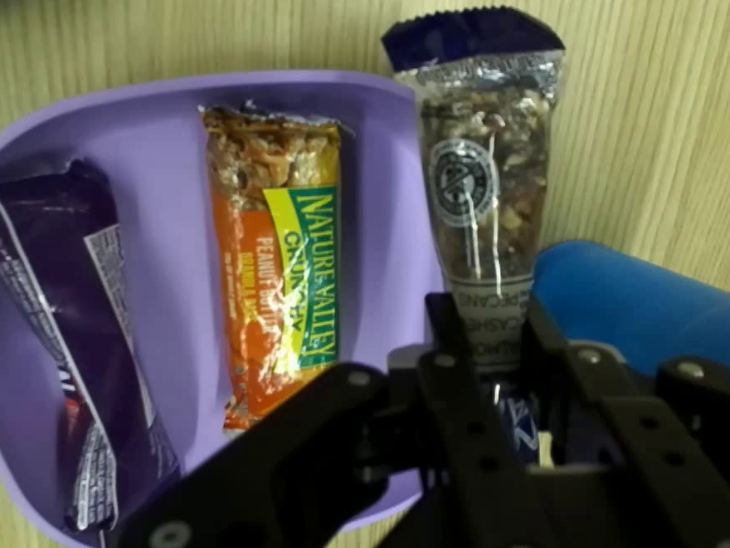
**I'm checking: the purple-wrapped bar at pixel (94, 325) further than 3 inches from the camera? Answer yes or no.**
Yes

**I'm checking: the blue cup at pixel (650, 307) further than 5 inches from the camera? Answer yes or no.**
Yes

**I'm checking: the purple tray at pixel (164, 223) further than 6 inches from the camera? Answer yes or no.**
Yes

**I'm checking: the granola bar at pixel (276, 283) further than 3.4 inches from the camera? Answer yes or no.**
Yes

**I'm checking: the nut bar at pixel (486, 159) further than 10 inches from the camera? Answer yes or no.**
No

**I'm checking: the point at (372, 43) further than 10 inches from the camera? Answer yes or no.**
No

